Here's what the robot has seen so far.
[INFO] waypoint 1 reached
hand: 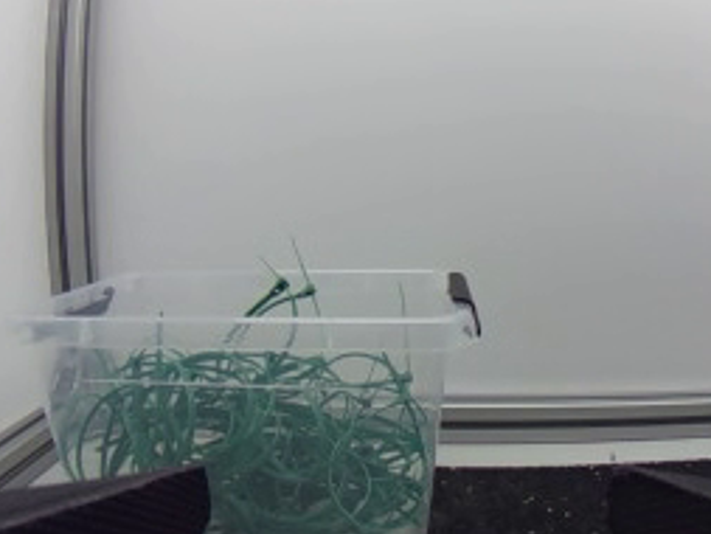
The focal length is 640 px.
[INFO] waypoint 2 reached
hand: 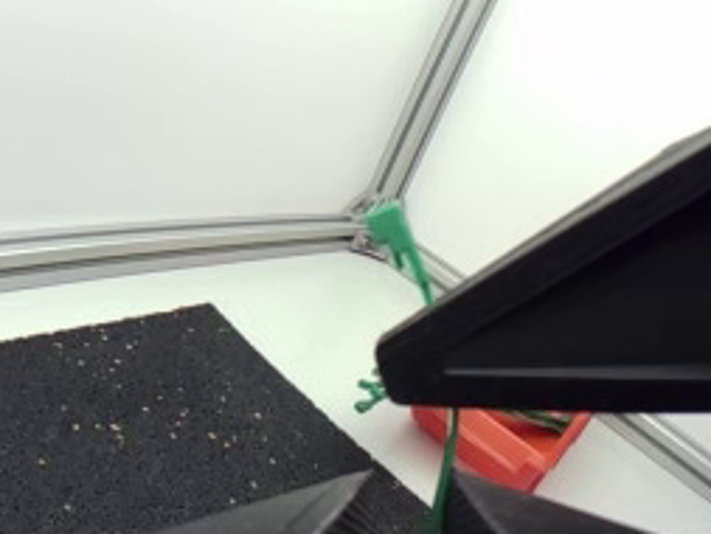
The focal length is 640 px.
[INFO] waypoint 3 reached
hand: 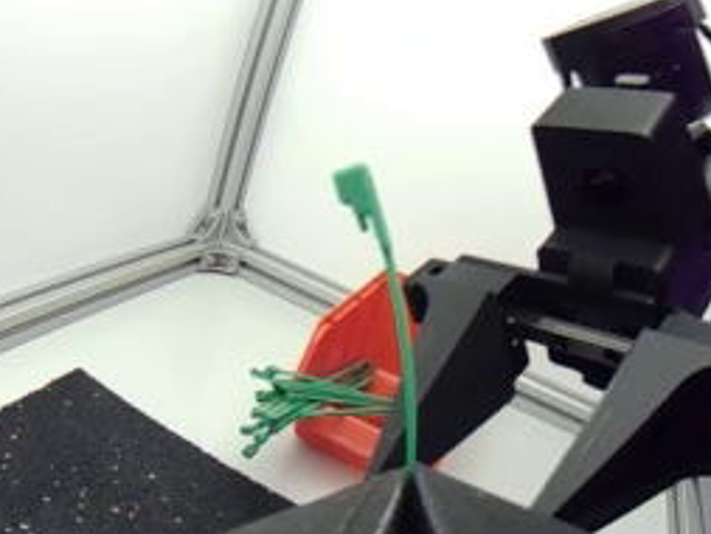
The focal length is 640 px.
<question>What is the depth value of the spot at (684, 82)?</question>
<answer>The depth of the spot at (684, 82) is 22.7 centimetres.</answer>
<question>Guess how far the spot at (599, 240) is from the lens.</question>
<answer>The camera's distance to the spot at (599, 240) comes out to 20.0 centimetres.</answer>
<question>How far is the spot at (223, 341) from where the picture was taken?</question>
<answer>The camera is separated from the spot at (223, 341) by 71.5 centimetres.</answer>
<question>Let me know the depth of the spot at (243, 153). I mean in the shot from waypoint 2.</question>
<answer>Relative to the camera, the spot at (243, 153) sits at a depth of 71.3 centimetres.</answer>
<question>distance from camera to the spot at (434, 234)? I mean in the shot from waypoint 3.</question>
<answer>The depth of the spot at (434, 234) is 80.8 centimetres.</answer>
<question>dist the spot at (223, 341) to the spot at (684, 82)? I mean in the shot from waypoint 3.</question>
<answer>The distance separating the spot at (223, 341) and the spot at (684, 82) is roughly 58.6 centimetres.</answer>
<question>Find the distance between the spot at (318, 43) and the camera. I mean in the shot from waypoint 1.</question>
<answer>The spot at (318, 43) is at a depth of 60.1 centimetres.</answer>
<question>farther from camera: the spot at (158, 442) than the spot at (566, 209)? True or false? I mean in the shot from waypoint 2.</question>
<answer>false</answer>
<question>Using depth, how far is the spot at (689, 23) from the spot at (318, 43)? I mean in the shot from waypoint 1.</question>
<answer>Taking depth into account, the spot at (689, 23) and the spot at (318, 43) are 37.5 centimetres apart.</answer>
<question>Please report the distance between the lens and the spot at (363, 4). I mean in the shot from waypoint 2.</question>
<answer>The spot at (363, 4) lies at roughly 71.4 centimetres from the camera.</answer>
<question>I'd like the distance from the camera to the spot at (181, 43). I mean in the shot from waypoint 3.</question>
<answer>The spot at (181, 43) appears at a camera distance of 70.7 centimetres.</answer>
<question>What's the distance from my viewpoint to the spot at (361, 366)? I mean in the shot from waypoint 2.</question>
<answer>The estimated depth of the spot at (361, 366) from the camera is 63.1 centimetres.</answer>
